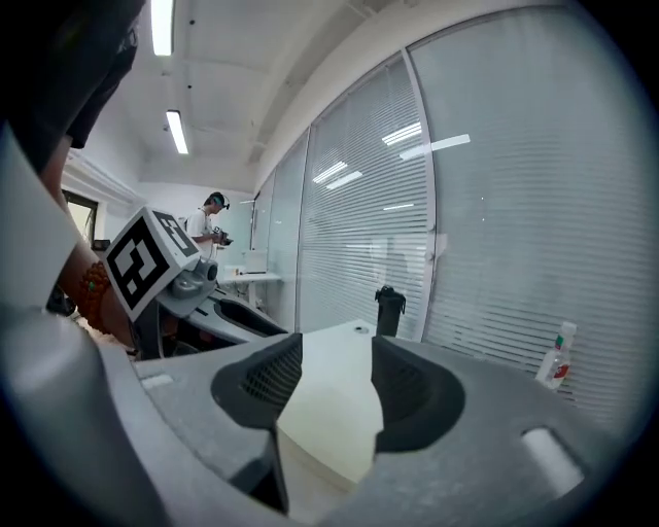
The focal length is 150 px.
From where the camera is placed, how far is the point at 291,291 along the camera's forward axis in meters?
1.592

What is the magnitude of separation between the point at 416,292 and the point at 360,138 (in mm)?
950

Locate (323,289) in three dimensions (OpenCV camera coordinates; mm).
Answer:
(-46, 218, 1099)

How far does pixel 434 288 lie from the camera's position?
50.3 centimetres

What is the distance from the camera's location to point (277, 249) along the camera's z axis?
6.664ft

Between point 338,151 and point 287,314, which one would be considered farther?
point 287,314

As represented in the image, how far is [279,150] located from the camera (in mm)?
2154

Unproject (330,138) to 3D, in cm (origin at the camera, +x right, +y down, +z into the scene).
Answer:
(-0.2, -101.4, 110.8)

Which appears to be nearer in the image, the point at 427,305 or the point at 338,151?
the point at 427,305

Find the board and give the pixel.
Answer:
[334, 412]

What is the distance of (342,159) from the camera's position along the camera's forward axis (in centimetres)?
97.0

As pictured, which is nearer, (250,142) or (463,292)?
(463,292)

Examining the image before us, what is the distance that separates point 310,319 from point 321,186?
1.097 meters

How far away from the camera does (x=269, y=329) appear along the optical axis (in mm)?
178

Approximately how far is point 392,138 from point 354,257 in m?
0.673

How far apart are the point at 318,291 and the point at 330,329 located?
0.538 m

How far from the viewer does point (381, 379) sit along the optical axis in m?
0.092

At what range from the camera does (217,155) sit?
3305 mm
